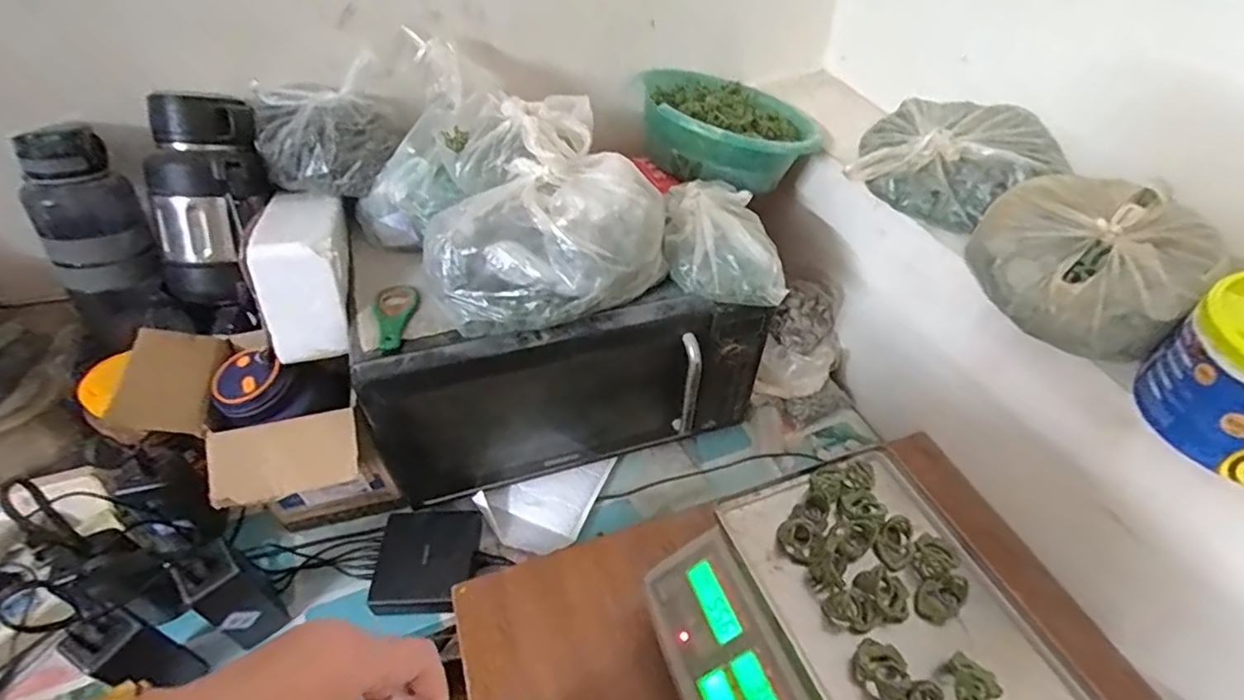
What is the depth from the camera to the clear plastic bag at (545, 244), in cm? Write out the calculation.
Edges: (428, 282), (664, 202)
Real size parallel to the image plane ≈ 24.6 cm
Size in the image = √((664 - 428)² + (282 - 202)²) = 249 px
Focal length ≈ 580 px
Distance = focal length × real size / size in the image = 580 × 24.6 / 249 = 57.3 cm
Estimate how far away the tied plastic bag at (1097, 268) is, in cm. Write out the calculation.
Edges: (1013, 186), (1166, 334)
Real size parallel to the image plane ≈ 19.4 cm
Size in the image = √((1166 - 1013)² + (334 - 186)²) = 213 px
Distance = focal length × real size / size in the image = 580 × 19.4 / 213 = 52.8 cm
